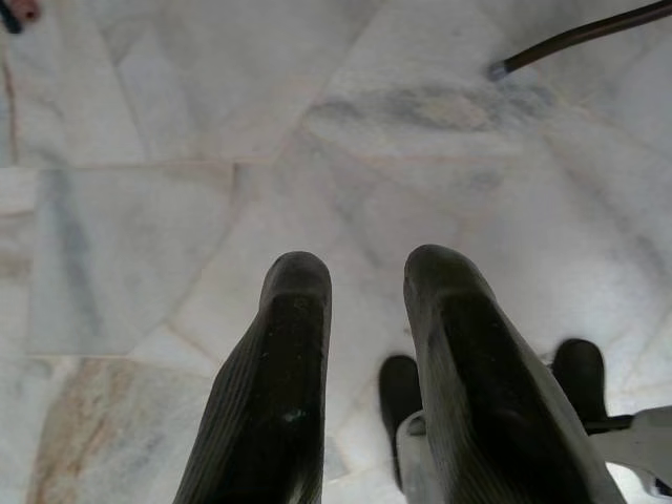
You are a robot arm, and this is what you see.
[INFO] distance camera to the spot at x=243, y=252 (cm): 67.6
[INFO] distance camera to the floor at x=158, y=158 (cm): 70.7
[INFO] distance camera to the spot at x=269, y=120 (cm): 70.1
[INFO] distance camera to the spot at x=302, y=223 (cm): 67.4
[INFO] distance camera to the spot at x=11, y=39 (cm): 79.1
